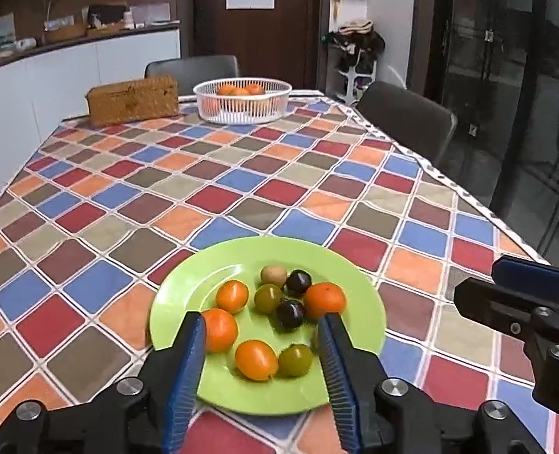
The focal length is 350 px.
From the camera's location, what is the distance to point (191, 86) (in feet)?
3.85

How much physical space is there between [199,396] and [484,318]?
8.01 inches

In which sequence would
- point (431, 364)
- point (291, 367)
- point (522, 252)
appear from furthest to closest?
point (522, 252) > point (431, 364) > point (291, 367)

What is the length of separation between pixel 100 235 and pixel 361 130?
648mm

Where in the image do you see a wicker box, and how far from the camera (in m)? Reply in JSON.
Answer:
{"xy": [133, 99], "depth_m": 0.830}

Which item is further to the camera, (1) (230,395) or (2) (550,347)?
(1) (230,395)

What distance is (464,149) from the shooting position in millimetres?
1659

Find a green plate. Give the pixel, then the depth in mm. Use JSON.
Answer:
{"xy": [266, 396], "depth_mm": 245}

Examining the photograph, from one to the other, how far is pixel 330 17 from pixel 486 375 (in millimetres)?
2327

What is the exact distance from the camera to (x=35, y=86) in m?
1.49

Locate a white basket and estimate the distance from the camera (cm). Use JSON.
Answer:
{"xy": [243, 102], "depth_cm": 80.9}

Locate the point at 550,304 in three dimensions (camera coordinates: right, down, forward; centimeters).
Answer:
(10.8, 3.0, 10.6)

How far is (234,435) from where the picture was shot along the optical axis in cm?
22.9

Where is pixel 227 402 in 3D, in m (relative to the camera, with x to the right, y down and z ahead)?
(-0.037, 0.130, 0.235)

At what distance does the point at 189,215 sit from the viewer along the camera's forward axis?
18.88 inches

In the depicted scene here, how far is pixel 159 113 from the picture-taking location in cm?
87.4

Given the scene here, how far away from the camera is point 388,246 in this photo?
1.436 ft

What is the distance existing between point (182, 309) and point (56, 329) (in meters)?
0.14

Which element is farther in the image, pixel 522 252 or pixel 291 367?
pixel 522 252

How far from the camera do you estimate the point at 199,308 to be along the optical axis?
326 millimetres
